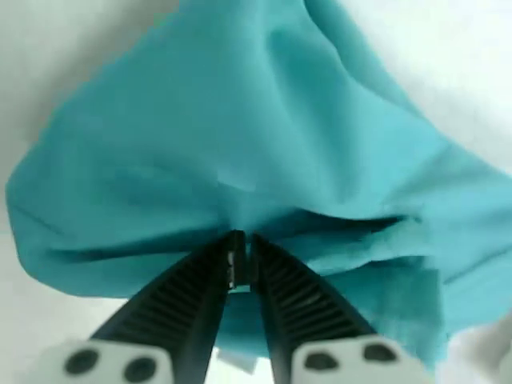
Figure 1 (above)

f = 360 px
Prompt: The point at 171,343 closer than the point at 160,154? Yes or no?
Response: Yes.

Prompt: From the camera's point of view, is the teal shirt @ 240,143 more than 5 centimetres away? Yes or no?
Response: Yes.

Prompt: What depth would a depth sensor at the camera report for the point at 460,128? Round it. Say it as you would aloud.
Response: Fourteen centimetres.

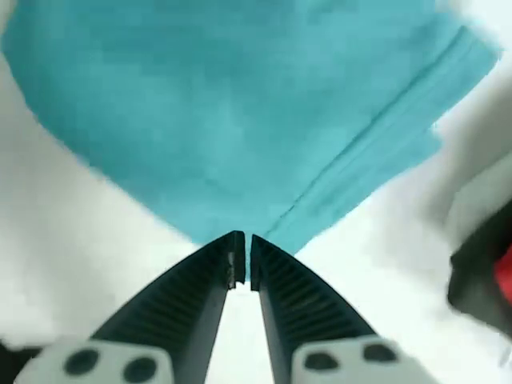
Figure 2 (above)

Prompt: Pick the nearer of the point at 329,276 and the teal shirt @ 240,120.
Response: The teal shirt @ 240,120.

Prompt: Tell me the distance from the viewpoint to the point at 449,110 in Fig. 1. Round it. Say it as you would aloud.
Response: Fourteen centimetres.

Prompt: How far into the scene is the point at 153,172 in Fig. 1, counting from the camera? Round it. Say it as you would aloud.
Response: Thirteen centimetres.

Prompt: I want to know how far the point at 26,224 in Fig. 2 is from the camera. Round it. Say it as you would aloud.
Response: Twenty-one centimetres.

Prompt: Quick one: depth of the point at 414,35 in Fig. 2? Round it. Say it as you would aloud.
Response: Sixteen centimetres.

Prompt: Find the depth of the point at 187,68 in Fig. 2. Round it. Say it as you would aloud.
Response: Seventeen centimetres.

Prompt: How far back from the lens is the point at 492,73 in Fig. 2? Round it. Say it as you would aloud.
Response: Seventeen centimetres.

